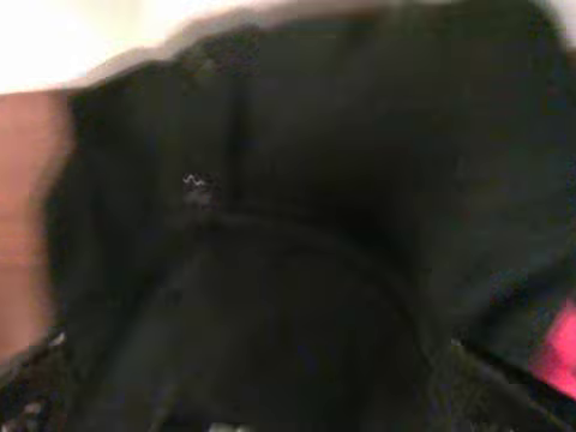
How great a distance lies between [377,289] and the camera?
0.798ft

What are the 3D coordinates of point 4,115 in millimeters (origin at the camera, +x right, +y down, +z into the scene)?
(-234, -83, 300)

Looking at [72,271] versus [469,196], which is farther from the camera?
[72,271]

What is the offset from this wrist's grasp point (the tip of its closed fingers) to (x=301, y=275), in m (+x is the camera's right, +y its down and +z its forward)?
(0.016, 0.004, 0.157)

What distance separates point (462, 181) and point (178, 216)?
183 millimetres

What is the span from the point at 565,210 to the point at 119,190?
285 millimetres

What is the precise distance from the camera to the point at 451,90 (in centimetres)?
24.1

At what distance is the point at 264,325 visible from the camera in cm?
25.0

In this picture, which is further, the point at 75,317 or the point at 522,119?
the point at 75,317

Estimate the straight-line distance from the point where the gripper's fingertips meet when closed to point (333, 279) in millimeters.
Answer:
158

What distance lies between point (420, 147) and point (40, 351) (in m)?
0.223

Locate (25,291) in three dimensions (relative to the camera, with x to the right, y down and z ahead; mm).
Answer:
(-199, 57, 279)

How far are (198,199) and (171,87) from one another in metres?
0.083

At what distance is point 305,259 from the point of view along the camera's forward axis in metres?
0.252

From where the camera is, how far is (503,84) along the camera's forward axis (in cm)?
23.8

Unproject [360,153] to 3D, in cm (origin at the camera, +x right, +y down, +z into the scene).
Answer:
(4.5, -4.0, 25.0)

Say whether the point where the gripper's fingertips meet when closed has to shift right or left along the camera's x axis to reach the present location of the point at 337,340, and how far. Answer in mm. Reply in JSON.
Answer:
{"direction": "right", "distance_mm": 38}

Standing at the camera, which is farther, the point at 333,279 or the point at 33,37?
the point at 33,37

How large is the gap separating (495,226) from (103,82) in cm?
28.5

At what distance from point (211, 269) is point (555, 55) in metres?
0.245

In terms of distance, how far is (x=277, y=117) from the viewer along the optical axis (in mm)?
257

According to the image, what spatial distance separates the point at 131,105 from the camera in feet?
0.911

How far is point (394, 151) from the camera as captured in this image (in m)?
0.246

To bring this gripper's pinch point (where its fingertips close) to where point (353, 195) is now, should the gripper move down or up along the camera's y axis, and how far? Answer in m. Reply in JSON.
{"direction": "up", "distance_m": 0.048}

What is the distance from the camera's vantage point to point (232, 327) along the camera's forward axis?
0.830ft
